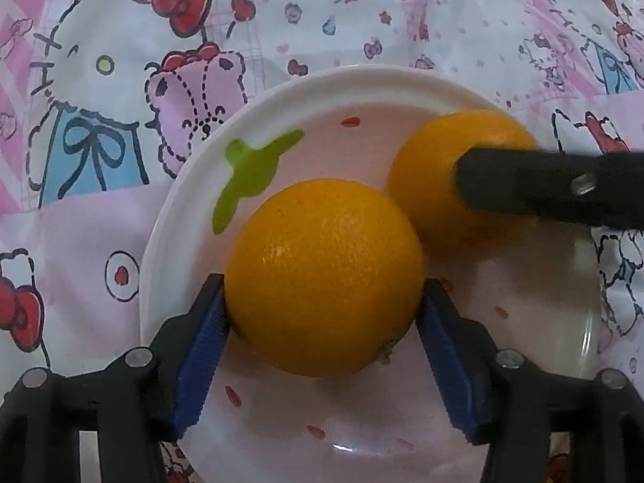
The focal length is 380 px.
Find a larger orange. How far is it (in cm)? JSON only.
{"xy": [325, 266], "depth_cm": 9.1}
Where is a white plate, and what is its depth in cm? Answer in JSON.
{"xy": [363, 458], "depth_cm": 12.5}
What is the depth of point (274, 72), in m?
0.15
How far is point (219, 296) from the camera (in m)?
0.10
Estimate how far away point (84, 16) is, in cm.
14.3
